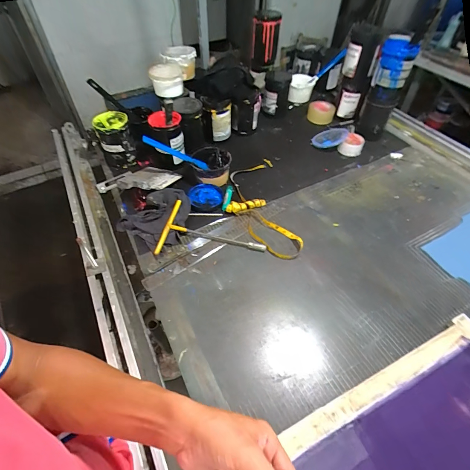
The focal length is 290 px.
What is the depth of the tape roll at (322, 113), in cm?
122.7
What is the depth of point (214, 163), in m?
0.926
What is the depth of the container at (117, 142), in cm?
97.3
